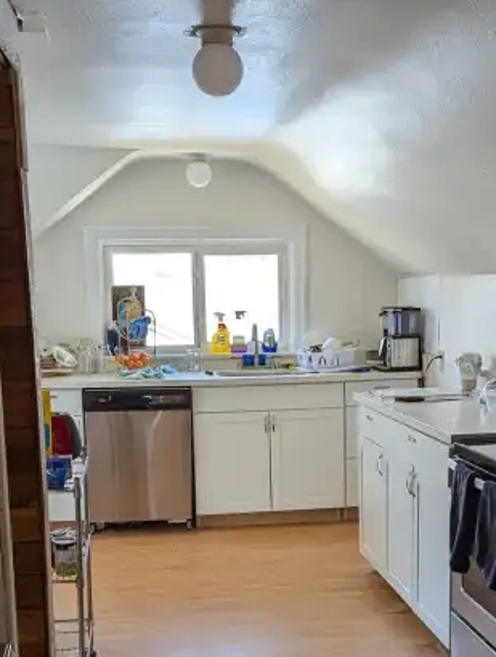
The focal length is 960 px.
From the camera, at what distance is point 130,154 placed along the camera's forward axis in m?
5.32

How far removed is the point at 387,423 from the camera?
4.14m

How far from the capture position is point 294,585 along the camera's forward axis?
4360 mm

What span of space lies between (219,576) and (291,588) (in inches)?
15.6

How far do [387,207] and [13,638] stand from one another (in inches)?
127

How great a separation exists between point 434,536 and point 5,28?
2.22m

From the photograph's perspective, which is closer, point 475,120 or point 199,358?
point 475,120

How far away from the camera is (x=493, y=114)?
3019 mm

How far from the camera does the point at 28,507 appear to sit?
269 cm

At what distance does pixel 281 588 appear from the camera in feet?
14.2

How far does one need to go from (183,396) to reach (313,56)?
2.56 m

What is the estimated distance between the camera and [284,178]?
19.1ft

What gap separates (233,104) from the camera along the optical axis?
4.04m

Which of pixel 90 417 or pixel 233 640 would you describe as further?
pixel 90 417

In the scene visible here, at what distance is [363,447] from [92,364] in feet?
6.24

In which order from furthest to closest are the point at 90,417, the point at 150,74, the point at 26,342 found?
the point at 90,417 → the point at 150,74 → the point at 26,342

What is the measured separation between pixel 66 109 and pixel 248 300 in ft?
7.32

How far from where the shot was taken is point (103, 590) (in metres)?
4.36

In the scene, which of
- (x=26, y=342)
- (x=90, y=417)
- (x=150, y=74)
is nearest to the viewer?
(x=26, y=342)

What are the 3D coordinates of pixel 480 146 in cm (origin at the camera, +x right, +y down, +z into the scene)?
(78, -60, 331)

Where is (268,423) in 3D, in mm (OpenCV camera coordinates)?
(118, 542, 5373)

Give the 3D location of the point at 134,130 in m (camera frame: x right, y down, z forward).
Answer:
(-0.54, -0.92, 4.71)

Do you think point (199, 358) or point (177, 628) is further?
point (199, 358)
